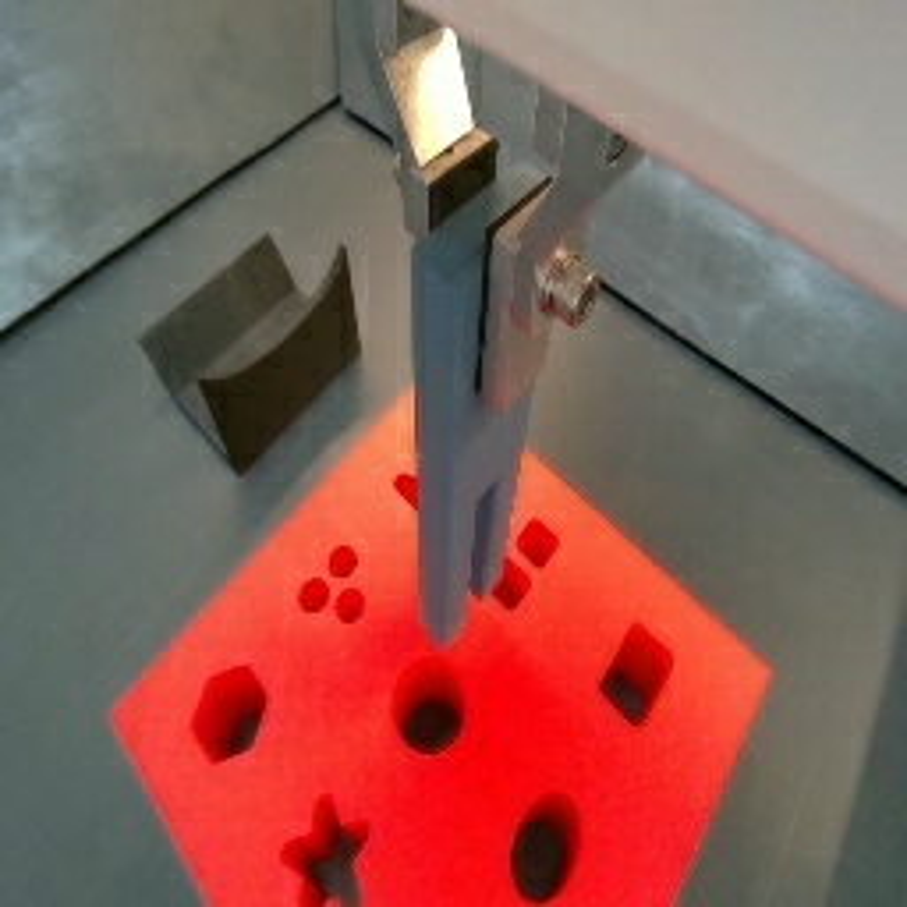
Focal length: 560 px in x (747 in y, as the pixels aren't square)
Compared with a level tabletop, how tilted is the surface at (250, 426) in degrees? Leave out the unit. 89
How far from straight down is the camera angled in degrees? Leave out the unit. 37
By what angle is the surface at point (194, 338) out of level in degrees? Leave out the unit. 56
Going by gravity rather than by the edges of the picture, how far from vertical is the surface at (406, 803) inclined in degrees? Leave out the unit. 90
